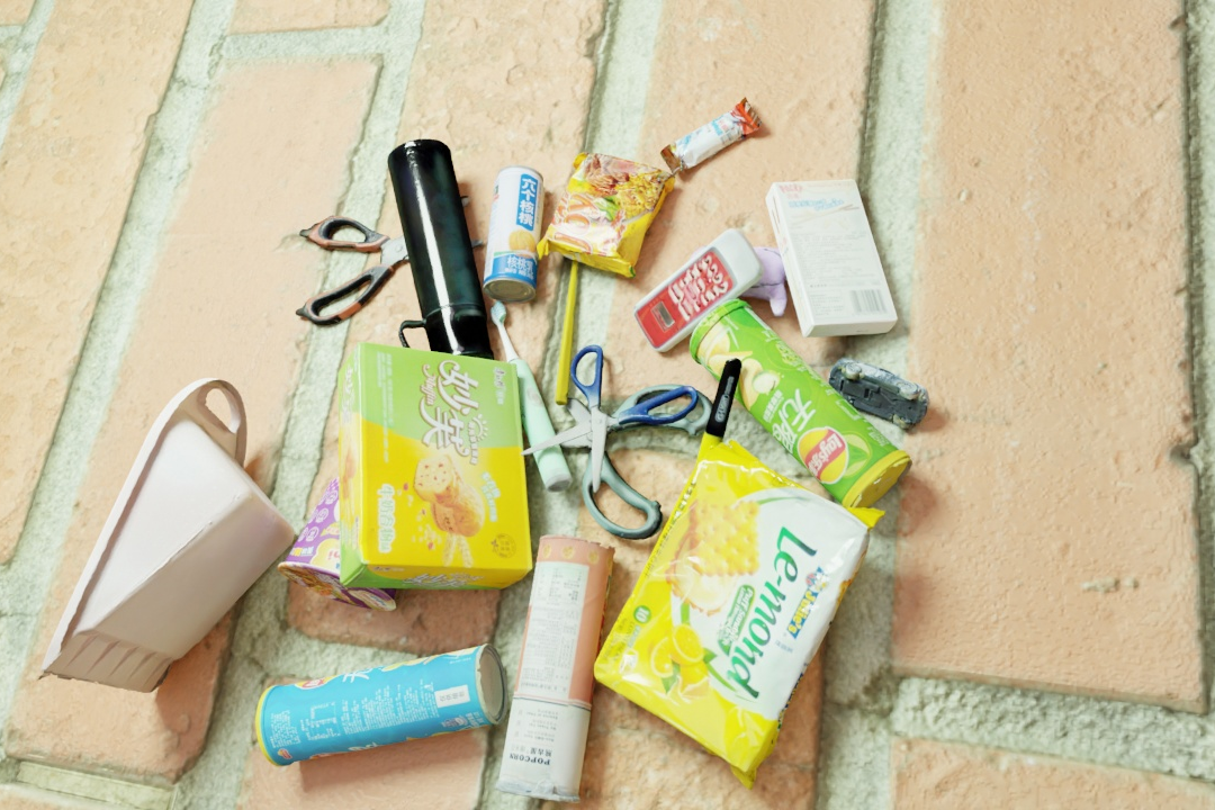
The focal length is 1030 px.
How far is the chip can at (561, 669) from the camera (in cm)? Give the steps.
Edge pixels: (575, 537), (536, 798)
Real span across the view: about 22.5 cm
Apparent span = sqrt((575 - 536)^2 + (798 - 537)^2) = 264 px
Distance from the camera = focal length * real span / apparent span = 1030 * 22.5 / 264 = 87.8 cm
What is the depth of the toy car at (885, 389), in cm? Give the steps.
Edge pixels: (829, 373), (926, 413)
Real span across the view: about 9.2 cm
Apparent span = sqrt((926 - 829)^2 + (413 - 373)^2) = 105 px
Distance from the camera = focal length * real span / apparent span = 1030 * 9.2 / 105 = 90.2 cm
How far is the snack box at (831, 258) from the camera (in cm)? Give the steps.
Edge pixels: (807, 181), (852, 335)
Real span across the view: about 14.8 cm
Apparent span = sqrt((852 - 807)^2 + (335 - 181)^2) = 160 px
Distance from the camera = focal length * real span / apparent span = 1030 * 14.8 / 160 = 95.3 cm
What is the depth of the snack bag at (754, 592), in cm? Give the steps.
Edge pixels: (792, 480), (673, 725)
Real span across the view: about 22.5 cm
Apparent span = sqrt((792 - 673)^2 + (725 - 480)^2) = 272 px
Distance from the camera = focal length * real span / apparent span = 1030 * 22.5 / 272 = 85.2 cm
